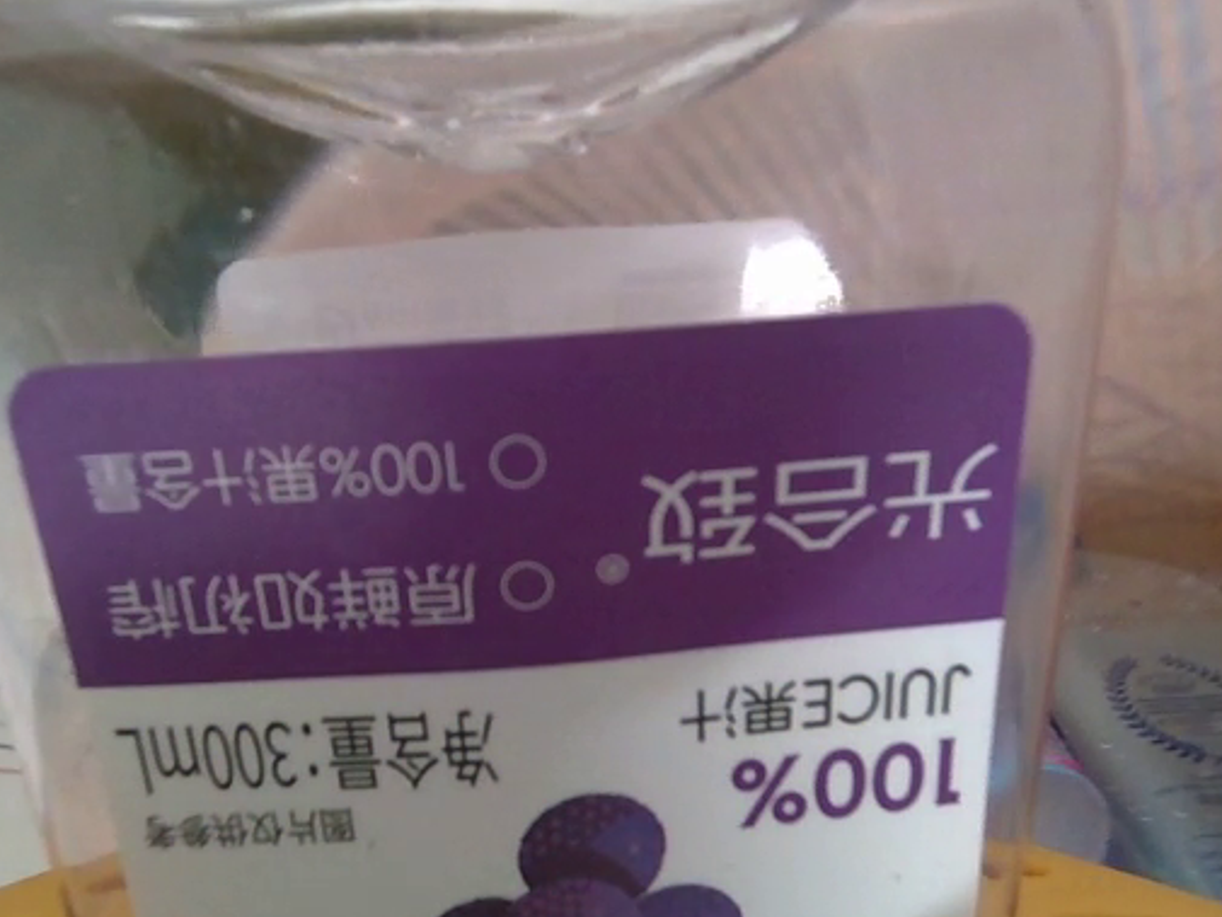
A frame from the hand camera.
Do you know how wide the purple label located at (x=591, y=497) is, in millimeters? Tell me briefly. The estimated width of the purple label located at (x=591, y=497) is 18 millimeters.
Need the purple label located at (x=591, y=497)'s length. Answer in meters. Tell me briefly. The actual length of the purple label located at (x=591, y=497) is close to 0.054 meters.
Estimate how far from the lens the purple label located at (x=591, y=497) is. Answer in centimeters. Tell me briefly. In camera coordinates, the purple label located at (x=591, y=497) has a depth of 5.1 centimeters.
